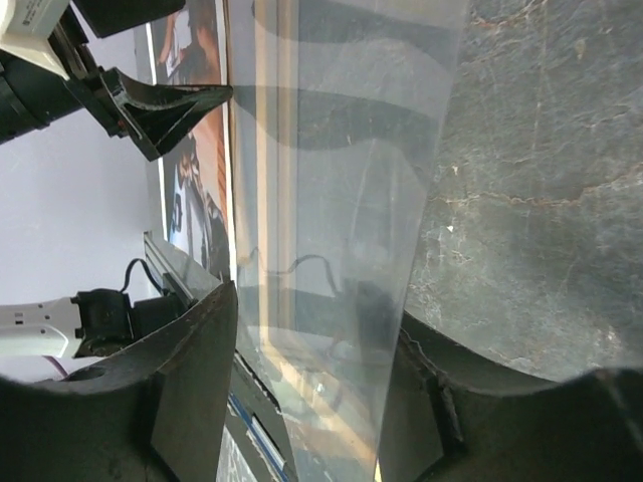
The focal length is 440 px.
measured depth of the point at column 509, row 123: 15.3 centimeters
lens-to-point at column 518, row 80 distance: 14.8 centimeters
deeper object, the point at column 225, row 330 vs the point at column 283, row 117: the point at column 283, row 117
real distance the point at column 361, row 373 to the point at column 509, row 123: 15.4 centimeters
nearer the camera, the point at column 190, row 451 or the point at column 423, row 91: the point at column 190, row 451
